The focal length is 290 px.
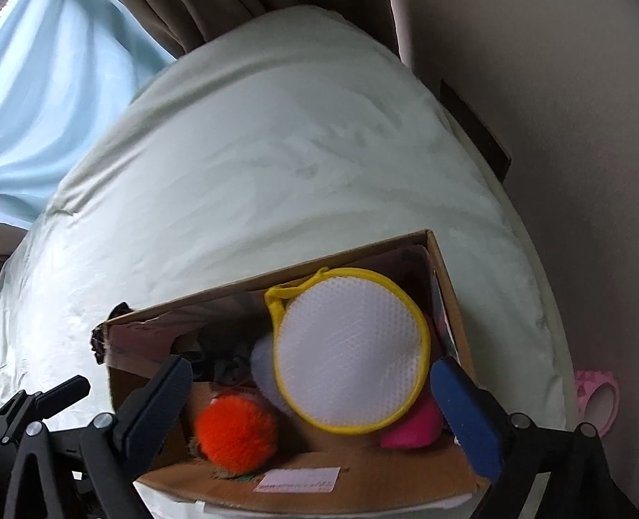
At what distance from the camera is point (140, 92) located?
488mm

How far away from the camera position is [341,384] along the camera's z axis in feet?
0.526

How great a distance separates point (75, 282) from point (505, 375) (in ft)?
2.318

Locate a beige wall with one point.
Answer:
(564, 101)

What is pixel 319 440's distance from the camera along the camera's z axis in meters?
0.223

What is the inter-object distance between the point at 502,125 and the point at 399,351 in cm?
49.4

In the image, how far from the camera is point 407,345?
155mm

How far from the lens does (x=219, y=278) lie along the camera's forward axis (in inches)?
12.27

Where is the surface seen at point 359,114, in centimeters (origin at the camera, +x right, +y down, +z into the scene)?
(4.9, -17.9, 31.8)

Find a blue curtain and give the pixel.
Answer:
(29,101)

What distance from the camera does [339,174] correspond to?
0.301 meters

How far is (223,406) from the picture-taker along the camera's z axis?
8.47 inches

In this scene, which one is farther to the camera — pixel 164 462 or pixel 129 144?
pixel 129 144

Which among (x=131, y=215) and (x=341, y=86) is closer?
(x=341, y=86)

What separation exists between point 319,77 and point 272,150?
142mm

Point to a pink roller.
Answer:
[599,398]

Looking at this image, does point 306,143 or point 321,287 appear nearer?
point 321,287

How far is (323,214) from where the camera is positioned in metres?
0.293

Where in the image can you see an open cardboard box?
[355,486]

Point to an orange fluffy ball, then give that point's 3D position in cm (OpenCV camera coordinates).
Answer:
(236,430), at (-6.8, 14.1, 19.9)

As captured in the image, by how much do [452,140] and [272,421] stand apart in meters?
0.336

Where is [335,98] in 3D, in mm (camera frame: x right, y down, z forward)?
(22, -213, 336)
